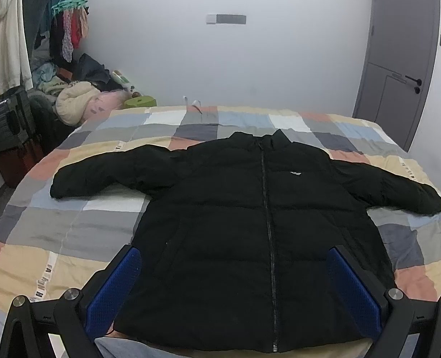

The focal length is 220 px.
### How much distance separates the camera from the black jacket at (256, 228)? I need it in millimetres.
473 mm

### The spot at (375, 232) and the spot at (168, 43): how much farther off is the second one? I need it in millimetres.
1273 mm

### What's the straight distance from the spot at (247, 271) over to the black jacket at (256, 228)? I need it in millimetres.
114 mm

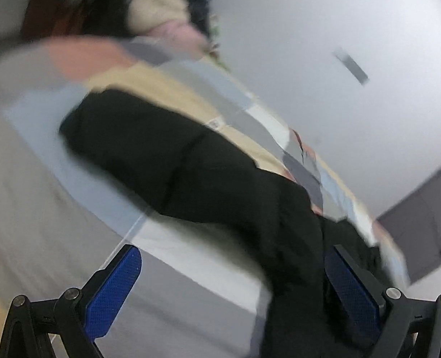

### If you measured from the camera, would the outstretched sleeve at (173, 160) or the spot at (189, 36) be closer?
the outstretched sleeve at (173, 160)

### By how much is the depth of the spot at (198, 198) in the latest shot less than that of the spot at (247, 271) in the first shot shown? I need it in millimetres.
133 mm

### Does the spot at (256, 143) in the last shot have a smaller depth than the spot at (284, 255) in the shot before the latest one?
nope

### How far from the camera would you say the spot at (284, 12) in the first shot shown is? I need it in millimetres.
1503 mm

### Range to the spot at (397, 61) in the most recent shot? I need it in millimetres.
1180 mm

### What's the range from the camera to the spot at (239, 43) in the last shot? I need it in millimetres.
1525 mm

